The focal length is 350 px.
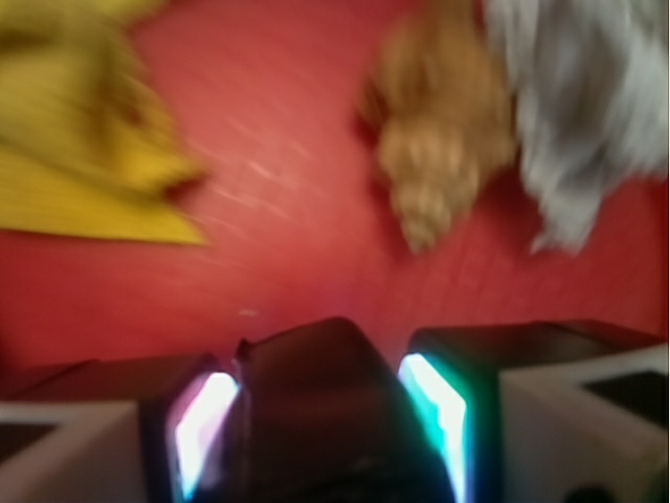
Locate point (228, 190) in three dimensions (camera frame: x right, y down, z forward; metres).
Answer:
(-0.022, -0.016, 0.084)

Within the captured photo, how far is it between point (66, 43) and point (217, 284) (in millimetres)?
59

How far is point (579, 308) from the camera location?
9.5cm

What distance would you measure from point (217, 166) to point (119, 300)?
40mm

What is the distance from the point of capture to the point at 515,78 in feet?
0.201

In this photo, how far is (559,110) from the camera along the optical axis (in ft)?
0.200

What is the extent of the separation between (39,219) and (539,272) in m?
0.128

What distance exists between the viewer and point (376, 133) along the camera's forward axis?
0.286 feet

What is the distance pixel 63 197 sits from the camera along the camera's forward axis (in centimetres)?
7.5

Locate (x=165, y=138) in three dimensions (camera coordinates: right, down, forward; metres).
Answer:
(-0.035, -0.027, 0.078)

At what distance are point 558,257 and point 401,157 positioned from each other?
6.1 centimetres

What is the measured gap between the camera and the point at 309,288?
0.285 ft

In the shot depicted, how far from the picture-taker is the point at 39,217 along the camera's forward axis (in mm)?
75

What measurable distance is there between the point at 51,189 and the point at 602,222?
0.145 m

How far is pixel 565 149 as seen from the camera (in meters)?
0.068

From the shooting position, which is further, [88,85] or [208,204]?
[208,204]

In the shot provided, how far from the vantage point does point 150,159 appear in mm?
72

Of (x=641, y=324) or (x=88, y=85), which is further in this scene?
(x=641, y=324)

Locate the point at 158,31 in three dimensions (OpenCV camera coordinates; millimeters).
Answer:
(-40, -56, 81)

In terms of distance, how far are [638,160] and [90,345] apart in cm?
12.6

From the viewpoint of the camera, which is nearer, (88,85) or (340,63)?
(88,85)
